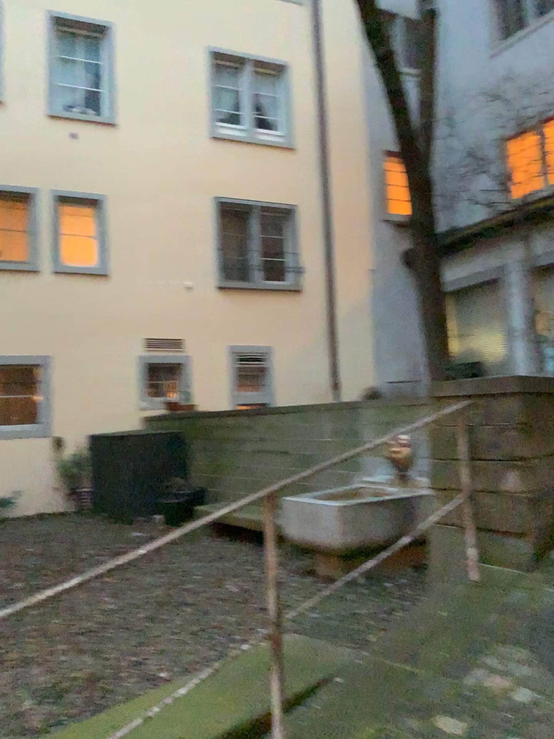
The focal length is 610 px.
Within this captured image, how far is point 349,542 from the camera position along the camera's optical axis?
4.57 meters

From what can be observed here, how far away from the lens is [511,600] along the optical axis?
98.1 inches

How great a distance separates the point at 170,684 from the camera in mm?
2693

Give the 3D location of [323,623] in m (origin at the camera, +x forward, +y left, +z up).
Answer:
(3.52, -0.27, -1.51)

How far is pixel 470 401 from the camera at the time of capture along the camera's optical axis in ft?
9.96

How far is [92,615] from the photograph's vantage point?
423 cm

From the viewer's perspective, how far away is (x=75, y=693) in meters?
3.15

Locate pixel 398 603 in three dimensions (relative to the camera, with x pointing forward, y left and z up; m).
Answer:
(3.84, -0.77, -1.51)

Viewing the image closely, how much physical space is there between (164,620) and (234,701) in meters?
1.83

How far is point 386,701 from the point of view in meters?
1.98

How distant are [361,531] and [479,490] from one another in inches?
68.4

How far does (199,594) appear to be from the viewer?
453 centimetres

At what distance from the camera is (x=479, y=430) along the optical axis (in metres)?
3.01

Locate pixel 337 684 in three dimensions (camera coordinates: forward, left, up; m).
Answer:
(2.19, -0.22, -1.15)
